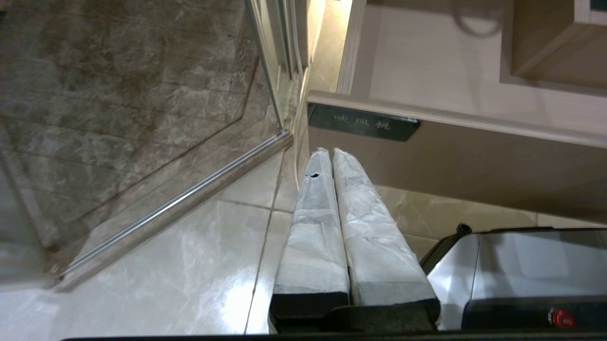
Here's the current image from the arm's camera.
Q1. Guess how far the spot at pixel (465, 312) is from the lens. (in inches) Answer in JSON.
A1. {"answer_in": 16}

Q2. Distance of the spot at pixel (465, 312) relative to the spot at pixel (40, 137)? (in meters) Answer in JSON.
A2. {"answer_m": 0.92}

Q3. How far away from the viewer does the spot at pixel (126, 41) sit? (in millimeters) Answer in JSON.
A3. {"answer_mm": 777}

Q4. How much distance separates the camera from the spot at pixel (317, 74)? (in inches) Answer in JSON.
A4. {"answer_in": 29}

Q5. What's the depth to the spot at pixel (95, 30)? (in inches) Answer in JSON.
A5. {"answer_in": 31}

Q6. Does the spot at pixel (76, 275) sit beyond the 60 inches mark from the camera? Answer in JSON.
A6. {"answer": false}

